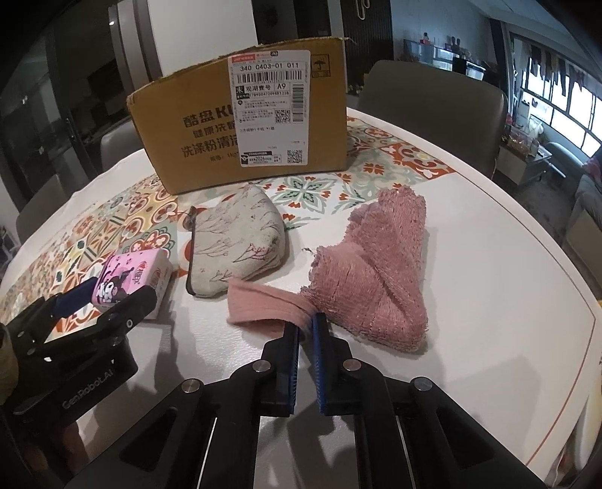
Question: The spot at (288, 154) is less than 4 inches from camera, true?
Answer: no

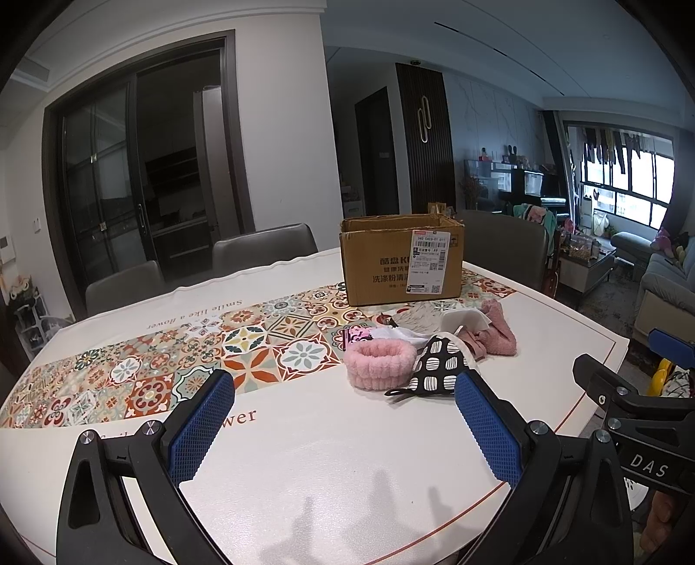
Question: The spot at (477, 180) is less than 78 inches from camera, true?
Answer: no

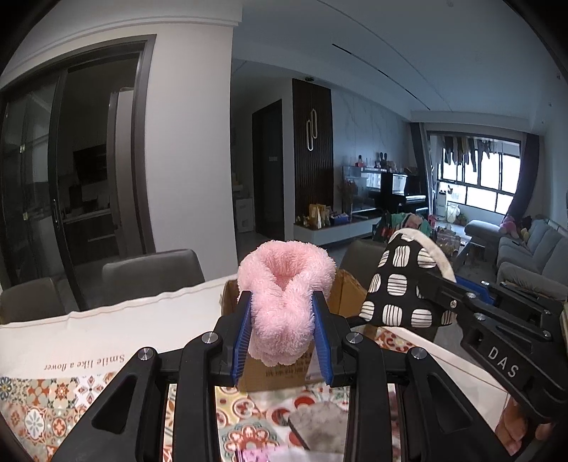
Question: The spot at (123, 209) is less than 90 inches from camera, true?
Answer: yes

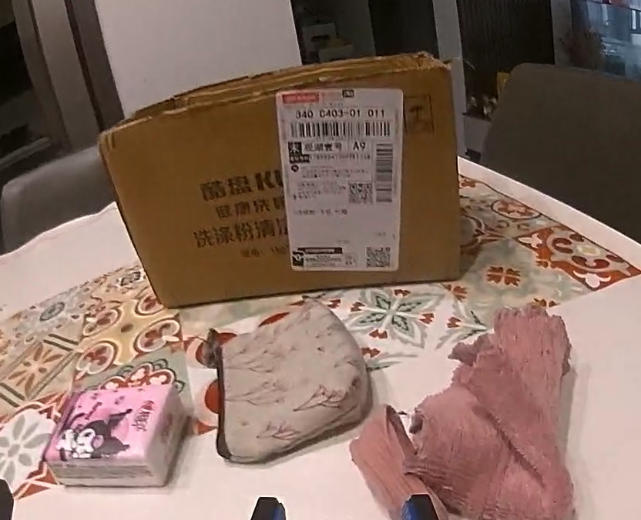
Question: The spot at (503, 322) is less than 18 inches from camera, true?
Answer: yes

